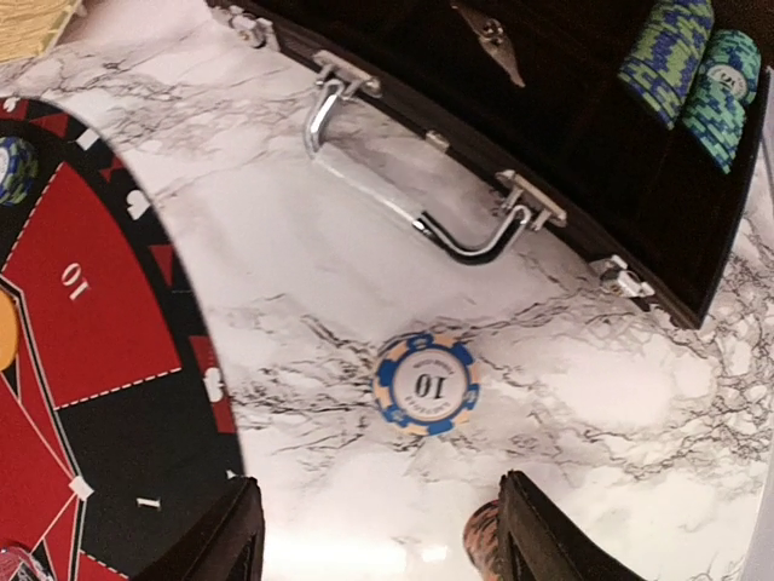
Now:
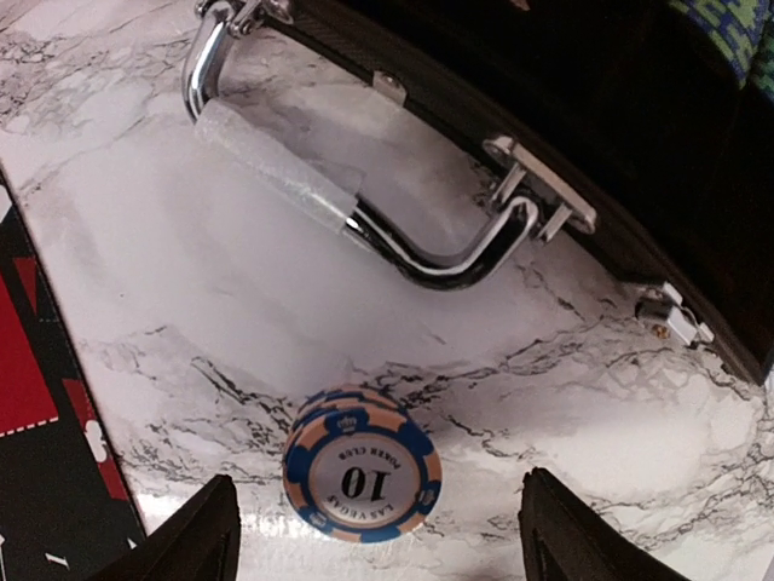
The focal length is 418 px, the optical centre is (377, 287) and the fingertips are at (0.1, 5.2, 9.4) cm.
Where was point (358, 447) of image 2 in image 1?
[427, 359]
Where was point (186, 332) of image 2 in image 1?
[299, 298]
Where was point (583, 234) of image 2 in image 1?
[559, 227]
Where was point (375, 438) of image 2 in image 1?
[438, 353]
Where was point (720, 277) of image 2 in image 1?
[651, 250]
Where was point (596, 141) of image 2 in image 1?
[563, 170]
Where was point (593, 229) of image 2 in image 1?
[564, 223]
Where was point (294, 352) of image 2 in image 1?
[376, 310]
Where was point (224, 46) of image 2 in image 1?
[334, 109]
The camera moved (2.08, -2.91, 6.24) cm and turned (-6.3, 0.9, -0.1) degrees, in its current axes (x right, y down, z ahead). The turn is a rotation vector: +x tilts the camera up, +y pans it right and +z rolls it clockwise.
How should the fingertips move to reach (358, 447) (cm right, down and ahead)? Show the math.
In image 1: (427, 359)
Lens distortion: small
With the camera's turn undone = (427, 359) rotated by (6.3, -0.9, 0.1) degrees = (420, 312)
Parallax in y = 312 − 447 = -135 px
Pixels from centre = 312 − 287 = 25 px
Depth = (focal length × move down − pixels from centre × move ahead) ÷ parallax = (418 × (-2.91) − 25 × 6.24) ÷ (-135) = (-1216.38 − 156) ÷ (-135) = -1372.38 ÷ (-135) = 10.2 cm
Right of the camera ≈ -0.5 cm
Down from the camera ≈ 4.1 cm
From the fingertips = (right, down, depth) − fingertips = (-0.5, 4.1, 10.2) − (0.1, 5.2, 9.4) = (-0.6, -1.1, 0.8) cm
Between the fingers? maybe
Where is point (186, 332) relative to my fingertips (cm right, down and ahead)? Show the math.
In image 1: (299, 298)
Lens distortion: too large to triangulate
Depth ≈ 11.8 cm
Right of the camera ≈ -5.8 cm
Down from the camera ≈ 1.4 cm
From the fingertips = (right, down, depth) − fingertips = (-5.8, 1.4, 11.8) − (0.1, 5.2, 9.4) = (-5.9, -3.8, 2.4) cm
Between the fingers? no
